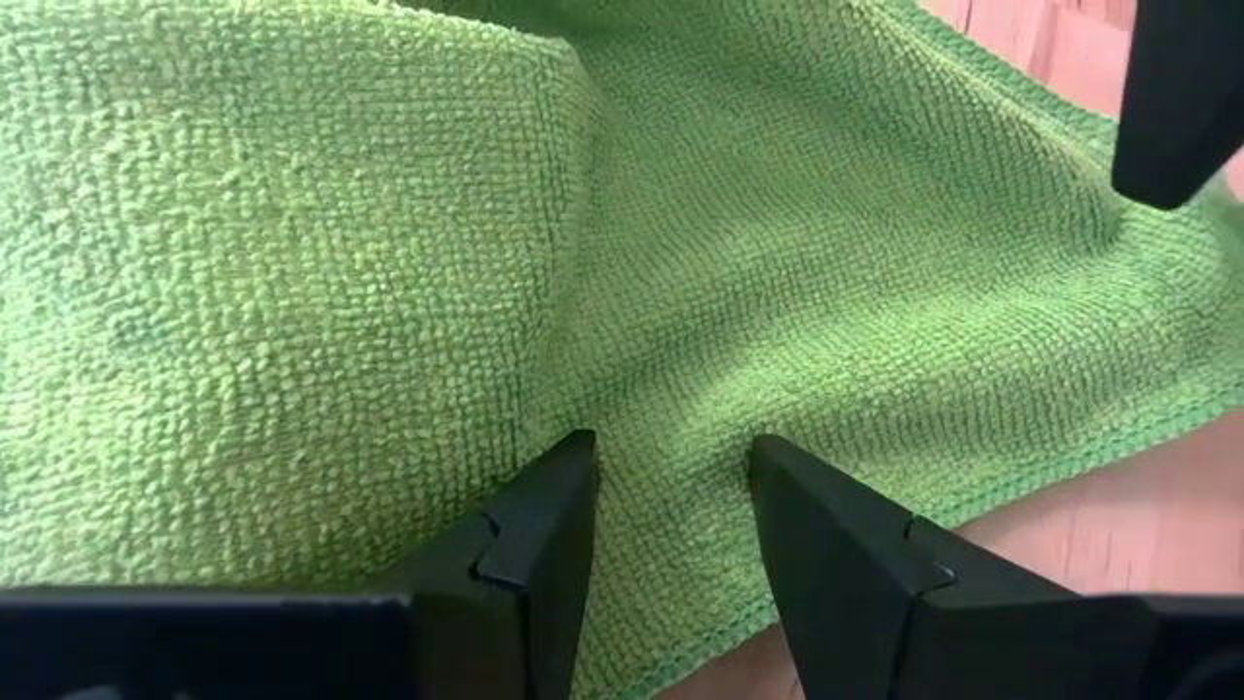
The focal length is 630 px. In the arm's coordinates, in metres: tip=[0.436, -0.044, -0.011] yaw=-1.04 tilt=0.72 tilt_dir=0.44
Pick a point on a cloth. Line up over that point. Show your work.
Cloth: at (669, 457)
Where the gripper would land: (680, 471)
Error right in the picture ≈ -0.002 m
Error up in the picture ≈ 0.002 m
Picture right, in the arm's axes = (cos(yaw), sin(yaw)) = (cos(-1.04), sin(-1.04)) = (0.506, -0.862)
Picture up, in the arm's axes = (-sin(yaw), cos(yaw)) = (0.862, 0.506)
Move = error right × picture right + error up × picture up = -0.002 × (0.506, -0.862) + 0.002 × (0.862, 0.506) = (0.001, 0.003) m
New position = tip + move = (0.436, -0.044) + (0.001, 0.003) = (0.437, -0.041) m
Length of the move = √(0.001² + 0.003²) = 0.003 m
Already lined up (within 0.02 m)? 0.003 < 0.02, so yes
